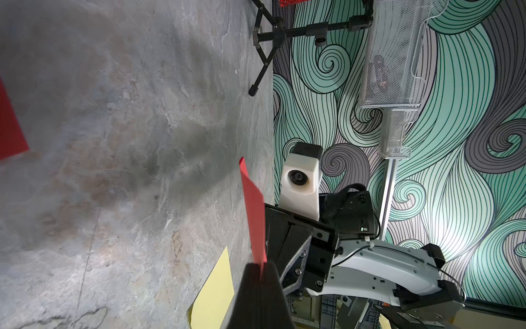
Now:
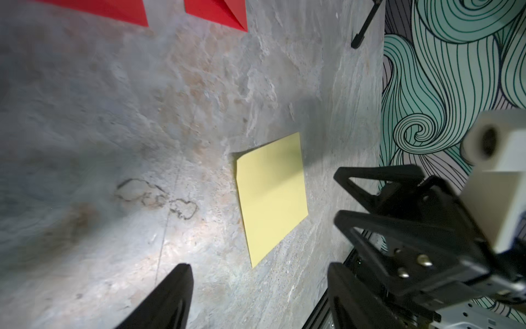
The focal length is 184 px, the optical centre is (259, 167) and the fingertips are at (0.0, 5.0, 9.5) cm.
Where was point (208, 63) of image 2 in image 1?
[112, 159]
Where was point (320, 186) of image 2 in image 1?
[229, 219]
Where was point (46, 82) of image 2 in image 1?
out of view
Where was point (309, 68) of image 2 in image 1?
[215, 124]
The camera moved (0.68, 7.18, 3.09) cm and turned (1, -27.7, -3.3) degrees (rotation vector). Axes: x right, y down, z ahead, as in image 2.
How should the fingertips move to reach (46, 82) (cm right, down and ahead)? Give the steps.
Same point in image 1: out of view, so can't triangulate
Depth ≈ 9.0 cm
Right of the camera ≈ -10.5 cm
Down from the camera ≈ -3.9 cm
Offset = (right, down, depth) − fingertips = (-10.5, -3.9, 9.0) − (0.0, 5.0, 9.5) = (-10.5, -8.9, -0.5) cm
Between the fingers? no
